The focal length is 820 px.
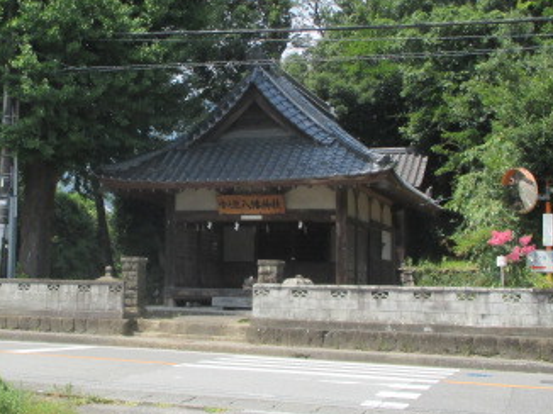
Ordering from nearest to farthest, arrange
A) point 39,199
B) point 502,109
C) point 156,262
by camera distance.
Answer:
point 502,109 → point 39,199 → point 156,262

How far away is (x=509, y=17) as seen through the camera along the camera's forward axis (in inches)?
1124

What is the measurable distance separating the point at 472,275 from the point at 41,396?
15.0 meters

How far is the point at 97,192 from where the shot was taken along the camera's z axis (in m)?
27.7

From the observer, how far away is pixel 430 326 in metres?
15.8

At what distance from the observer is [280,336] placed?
16418mm

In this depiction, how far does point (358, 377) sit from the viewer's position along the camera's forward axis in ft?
40.7

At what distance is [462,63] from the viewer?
30.1m

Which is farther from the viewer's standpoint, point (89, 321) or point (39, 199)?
point (39, 199)

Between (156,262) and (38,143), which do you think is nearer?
(38,143)

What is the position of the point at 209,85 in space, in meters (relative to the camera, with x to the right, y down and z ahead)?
(-2.51, -4.54, 30.68)

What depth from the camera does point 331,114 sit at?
29.3 metres

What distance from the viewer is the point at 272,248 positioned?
79.6 feet

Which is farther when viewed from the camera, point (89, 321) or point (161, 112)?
point (161, 112)

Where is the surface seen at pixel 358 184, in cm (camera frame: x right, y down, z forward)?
(186, -52, 1903)

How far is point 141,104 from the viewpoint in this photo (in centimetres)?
2129

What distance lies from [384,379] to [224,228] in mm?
12330

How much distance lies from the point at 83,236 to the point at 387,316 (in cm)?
1725

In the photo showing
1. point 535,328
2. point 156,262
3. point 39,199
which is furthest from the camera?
point 156,262

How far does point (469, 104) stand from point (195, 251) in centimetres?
1146

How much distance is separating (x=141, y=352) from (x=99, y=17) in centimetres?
880

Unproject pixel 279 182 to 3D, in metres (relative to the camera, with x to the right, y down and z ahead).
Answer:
(0.05, -0.58, 19.34)

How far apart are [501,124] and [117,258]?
16900mm
